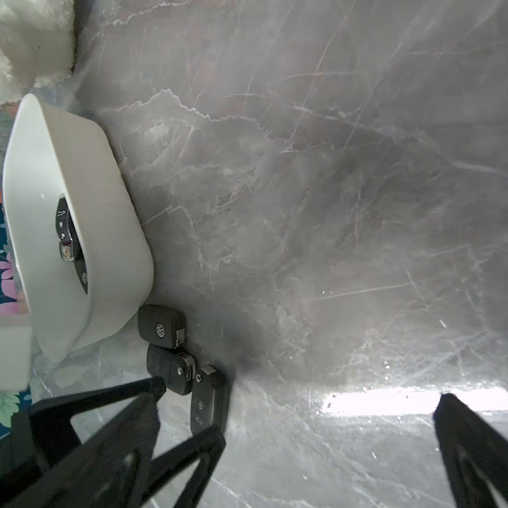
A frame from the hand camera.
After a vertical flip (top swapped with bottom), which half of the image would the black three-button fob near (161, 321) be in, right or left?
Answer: Left
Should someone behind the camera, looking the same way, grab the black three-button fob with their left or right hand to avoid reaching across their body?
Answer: Left
